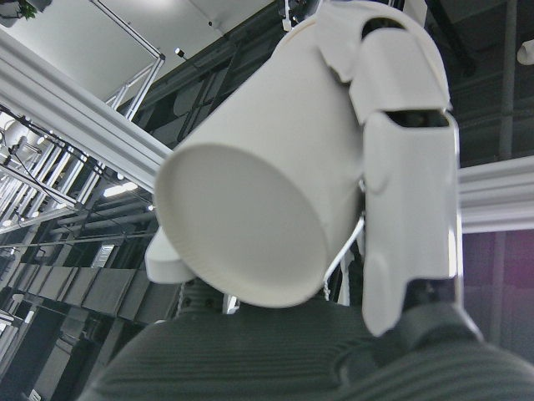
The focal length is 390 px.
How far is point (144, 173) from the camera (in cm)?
51.6
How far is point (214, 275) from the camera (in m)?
0.12
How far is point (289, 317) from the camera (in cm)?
11.8
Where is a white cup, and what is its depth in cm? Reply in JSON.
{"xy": [256, 192], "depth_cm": 9.7}
